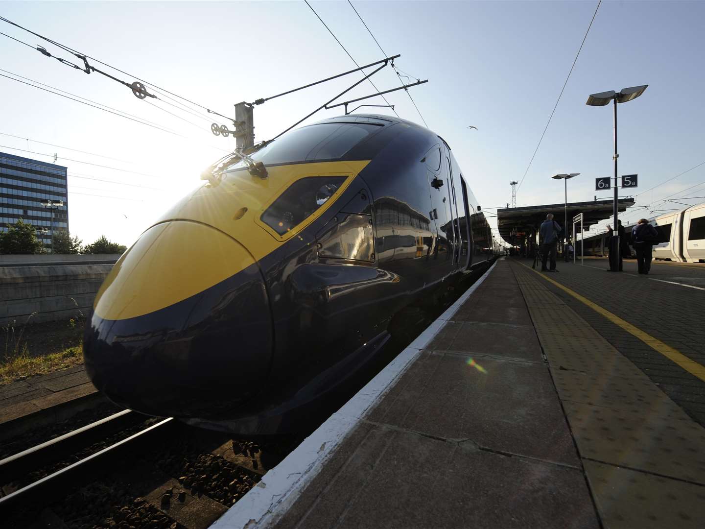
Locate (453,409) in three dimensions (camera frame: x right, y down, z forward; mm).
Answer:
(488, 705, 1859)

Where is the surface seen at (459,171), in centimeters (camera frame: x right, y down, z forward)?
(171, -149, 615)

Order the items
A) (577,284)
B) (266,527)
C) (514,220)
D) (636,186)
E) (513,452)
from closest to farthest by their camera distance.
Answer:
(266,527), (513,452), (577,284), (636,186), (514,220)

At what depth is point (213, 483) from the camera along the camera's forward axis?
2.09m

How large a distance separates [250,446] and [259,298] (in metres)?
1.26

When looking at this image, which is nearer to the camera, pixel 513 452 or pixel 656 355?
pixel 513 452

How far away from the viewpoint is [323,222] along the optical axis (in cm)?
210

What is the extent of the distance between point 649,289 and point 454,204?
14.9ft

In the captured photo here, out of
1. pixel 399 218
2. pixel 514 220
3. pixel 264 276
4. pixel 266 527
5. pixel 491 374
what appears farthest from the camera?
pixel 514 220

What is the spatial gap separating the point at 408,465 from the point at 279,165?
1.90 m

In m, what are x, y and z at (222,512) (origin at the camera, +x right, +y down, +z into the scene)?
(-0.67, 1.26, 1.89)

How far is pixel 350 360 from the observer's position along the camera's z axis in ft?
7.46

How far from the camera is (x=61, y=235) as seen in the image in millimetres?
52691

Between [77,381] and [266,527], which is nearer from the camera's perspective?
[266,527]

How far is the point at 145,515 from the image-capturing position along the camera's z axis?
1.86m

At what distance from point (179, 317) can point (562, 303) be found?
5297 millimetres

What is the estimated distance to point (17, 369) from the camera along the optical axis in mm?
3929

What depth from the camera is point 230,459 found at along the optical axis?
2.36m

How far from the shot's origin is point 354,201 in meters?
2.33

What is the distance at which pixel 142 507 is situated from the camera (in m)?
1.92

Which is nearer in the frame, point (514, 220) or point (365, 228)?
point (365, 228)

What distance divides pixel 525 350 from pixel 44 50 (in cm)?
811

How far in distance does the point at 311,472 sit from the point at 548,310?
14.2ft
